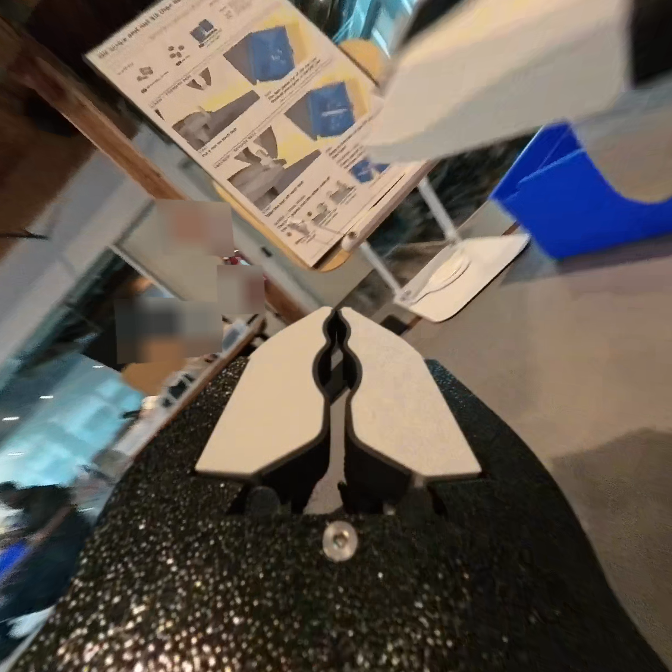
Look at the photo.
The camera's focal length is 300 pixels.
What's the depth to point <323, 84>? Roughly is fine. It's roughly 0.45 metres from the lens.
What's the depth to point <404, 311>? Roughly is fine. It's roughly 0.53 metres from the lens.
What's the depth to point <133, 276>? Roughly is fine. It's roughly 3.78 metres from the lens.
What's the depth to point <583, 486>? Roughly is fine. It's roughly 0.17 metres from the lens.
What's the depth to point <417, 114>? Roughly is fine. It's roughly 0.06 metres from the lens.
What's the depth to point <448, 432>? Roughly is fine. It's roughly 0.07 metres from the lens.
